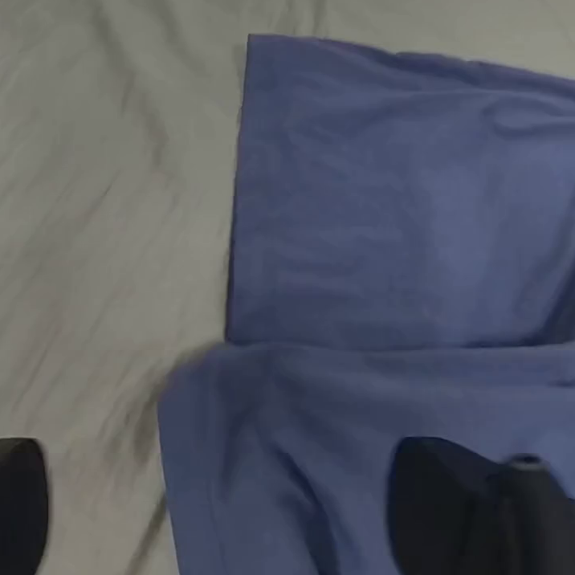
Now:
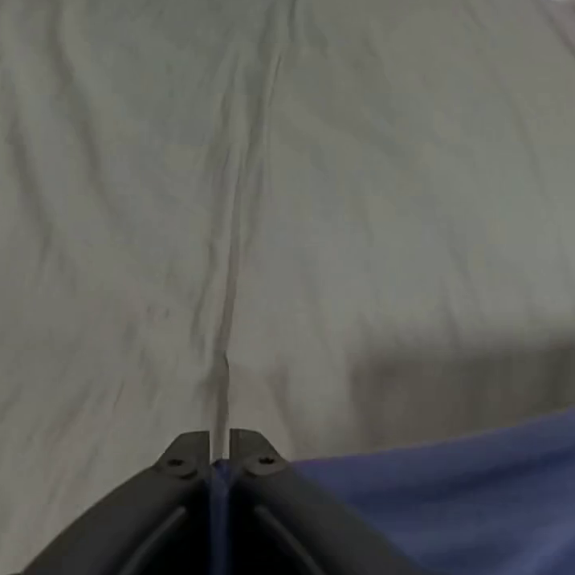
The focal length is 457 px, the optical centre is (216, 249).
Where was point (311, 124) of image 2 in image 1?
[369, 11]
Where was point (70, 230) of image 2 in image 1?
[153, 79]
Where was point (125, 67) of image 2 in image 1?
out of view
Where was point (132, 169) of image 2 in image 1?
[209, 37]
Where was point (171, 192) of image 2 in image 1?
[245, 52]
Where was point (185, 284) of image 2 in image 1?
[262, 115]
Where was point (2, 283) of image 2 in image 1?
[88, 119]
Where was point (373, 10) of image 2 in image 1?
out of view
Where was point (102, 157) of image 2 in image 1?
[180, 30]
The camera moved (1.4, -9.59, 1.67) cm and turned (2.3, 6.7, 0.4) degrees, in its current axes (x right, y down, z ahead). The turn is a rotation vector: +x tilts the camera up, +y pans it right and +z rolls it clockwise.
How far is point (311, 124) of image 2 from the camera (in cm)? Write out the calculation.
Same point in image 1: (369, 11)
Lens distortion: too large to triangulate
Estimated depth ≈ 36.6 cm
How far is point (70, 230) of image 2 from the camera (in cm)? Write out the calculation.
Same point in image 1: (153, 79)
Lens distortion: too large to triangulate
Estimated depth ≈ 29.0 cm
